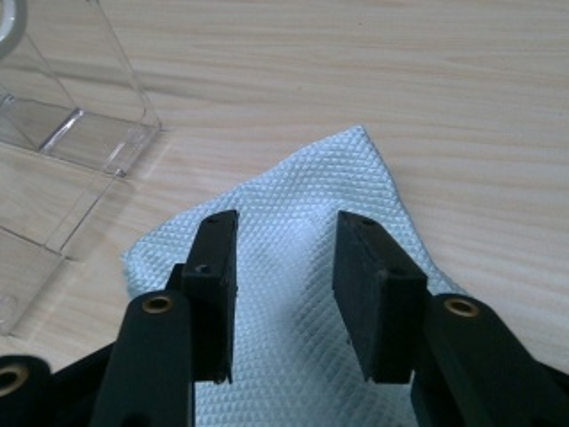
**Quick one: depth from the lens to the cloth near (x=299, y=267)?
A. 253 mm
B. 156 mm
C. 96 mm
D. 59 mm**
B.

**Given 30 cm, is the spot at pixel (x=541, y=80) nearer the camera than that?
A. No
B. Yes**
B.

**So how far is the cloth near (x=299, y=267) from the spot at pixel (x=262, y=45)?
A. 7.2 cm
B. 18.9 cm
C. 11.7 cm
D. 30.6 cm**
B.

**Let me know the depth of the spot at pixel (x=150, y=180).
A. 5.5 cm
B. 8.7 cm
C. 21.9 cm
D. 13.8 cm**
C.

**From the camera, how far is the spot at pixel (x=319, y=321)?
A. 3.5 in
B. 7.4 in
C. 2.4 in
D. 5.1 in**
D.

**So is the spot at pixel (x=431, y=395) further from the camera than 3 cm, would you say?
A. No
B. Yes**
B.

